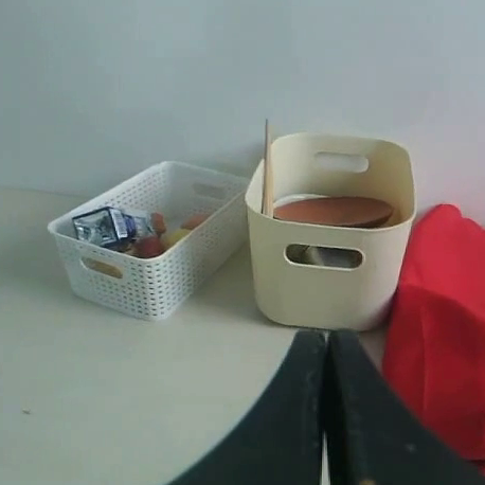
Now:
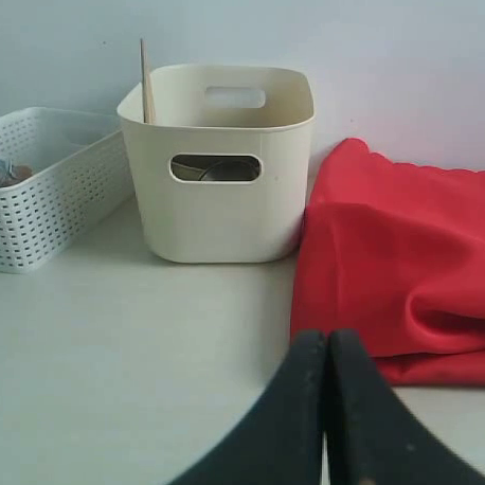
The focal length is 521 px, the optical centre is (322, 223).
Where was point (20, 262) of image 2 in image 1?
[155, 312]
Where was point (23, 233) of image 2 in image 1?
[160, 291]
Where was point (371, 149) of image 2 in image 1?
[463, 215]
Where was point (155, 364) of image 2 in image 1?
hidden
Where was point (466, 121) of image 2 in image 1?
out of view
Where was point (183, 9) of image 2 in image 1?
[302, 85]
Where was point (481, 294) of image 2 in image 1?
out of view
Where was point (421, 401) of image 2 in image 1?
out of view
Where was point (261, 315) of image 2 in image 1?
hidden
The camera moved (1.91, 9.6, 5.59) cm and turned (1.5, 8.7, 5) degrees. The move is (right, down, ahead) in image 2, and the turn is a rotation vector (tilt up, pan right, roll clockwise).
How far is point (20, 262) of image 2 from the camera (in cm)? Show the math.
Same point in image 1: (155, 312)
Lens distortion: small
Without the rotation = (155, 312) rotated by (-1.5, -8.7, -5) degrees = (71, 351)
Disparity in y = 351 − 262 = 89 px
Pixels from centre = 351 − 223 = 128 px
Depth = (focal length × move down − pixels from centre × move ahead) / disparity = (521 × 9.6 − 128 × 5.59) / 89 = (5001.6 − 715.52) / 89 = 4286.08 / 89 = 48.2 cm
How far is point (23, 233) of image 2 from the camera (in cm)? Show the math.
Same point in image 1: (160, 291)
Lens distortion: small
Without the rotation = (160, 291) rotated by (-1.5, -8.7, -5) degrees = (75, 328)
Disparity in y = 328 − 233 = 95 px
Pixels from centre = 328 − 223 = 105 px
Depth = (focal length × move down − pixels from centre × move ahead) / disparity = (521 × 9.6 − 105 × 5.59) / 95 = (5001.6 − 586.95) / 95 = 4414.65 / 95 = 46.5 cm
